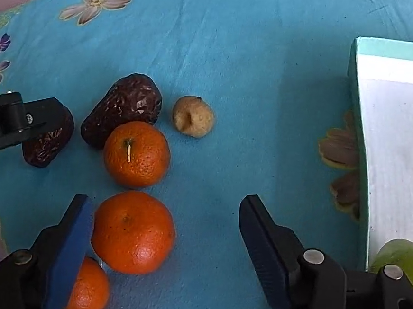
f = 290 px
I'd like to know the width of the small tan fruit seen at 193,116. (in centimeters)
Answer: 2.5 cm
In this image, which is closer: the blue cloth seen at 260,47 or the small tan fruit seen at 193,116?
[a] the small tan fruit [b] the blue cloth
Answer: a
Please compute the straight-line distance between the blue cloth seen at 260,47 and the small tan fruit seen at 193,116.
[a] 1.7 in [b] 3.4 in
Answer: b
